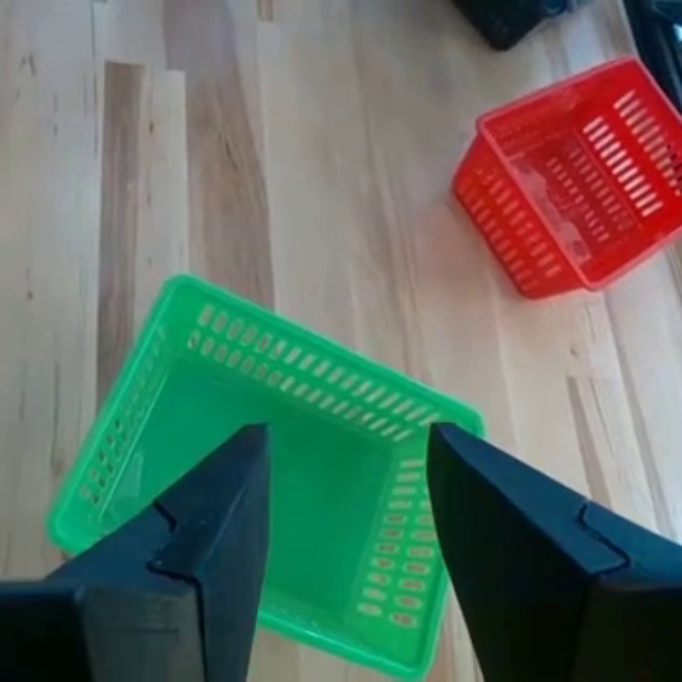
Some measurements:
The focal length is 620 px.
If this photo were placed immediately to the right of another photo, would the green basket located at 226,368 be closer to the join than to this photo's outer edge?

yes

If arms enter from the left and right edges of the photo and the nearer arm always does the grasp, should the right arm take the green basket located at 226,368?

no

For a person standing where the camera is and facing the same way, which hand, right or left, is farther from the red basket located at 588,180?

left

